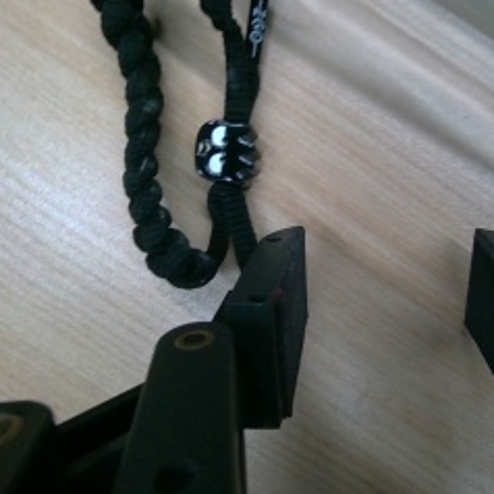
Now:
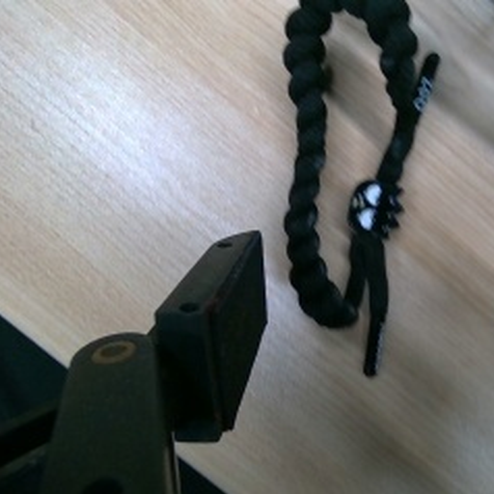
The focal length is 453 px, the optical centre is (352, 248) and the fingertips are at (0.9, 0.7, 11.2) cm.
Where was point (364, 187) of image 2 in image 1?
[208, 130]
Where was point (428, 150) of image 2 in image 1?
[278, 91]
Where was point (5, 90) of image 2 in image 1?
out of view
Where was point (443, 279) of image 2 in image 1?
[313, 229]
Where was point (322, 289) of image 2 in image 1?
[165, 239]
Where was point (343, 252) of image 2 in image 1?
[199, 210]
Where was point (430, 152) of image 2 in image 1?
[281, 93]
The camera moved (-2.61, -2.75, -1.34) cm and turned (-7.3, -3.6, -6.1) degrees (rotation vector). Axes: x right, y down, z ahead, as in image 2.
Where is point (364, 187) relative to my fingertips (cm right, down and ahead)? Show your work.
In image 1: (208, 130)
Lens distortion: small
Without the rotation = (208, 130) rotated by (7.3, 3.6, 6.1) degrees = (250, 55)
Parallax in y = 55 - 187 = -132 px
Pixels from centre = 55 - 248 = -193 px
Depth = (focal length · move down - pixels from centre · move ahead) / parallax = (453 · (-2.75) - (-193) · (-1.34)) / (-132) = (-1245.75 - 258.62) / (-132) = -1504.37 / (-132) = 11.4 cm
Right of the camera = (x - centre x) · depth / focal length = (364 - 352) · 11.4 / 453 = 0.3 cm
Down from the camera = (y - centre y) · depth / focal length = (187 - 248) · 11.4 / 453 = -1.5 cm
Offset = (right, down, depth) - fingertips = (0.3, -1.5, 11.4) - (0.9, 0.7, 11.2) = (-0.6, -2.2, 0.2) cm
Between the fingers? no
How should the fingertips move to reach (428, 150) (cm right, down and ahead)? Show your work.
In image 1: (278, 91)
Lens distortion: small
Without the rotation = (278, 91) rotated by (7.3, 3.6, 6.1) degrees = (325, 19)
Parallax in y = 19 - 150 = -131 px
Pixels from centre = 19 - 248 = -229 px
Depth = (focal length · move down - pixels from centre · move ahead) / parallax = (453 · (-2.75) - (-229) · (-1.34)) / (-131) = (-1245.75 - 306.86) / (-131) = -1552.61 / (-131) = 11.9 cm
Right of the camera = (x - centre x) · depth / focal length = (428 - 352) · 11.9 / 453 = 2.0 cm
Down from the camera = (y - centre y) · depth / focal length = (150 - 248) · 11.9 / 453 = -2.6 cm
Offset = (right, down, depth) - fingertips = (2.0, -2.6, 11.9) - (0.9, 0.7, 11.2) = (1.1, -3.3, 0.7) cm
Between the fingers? no
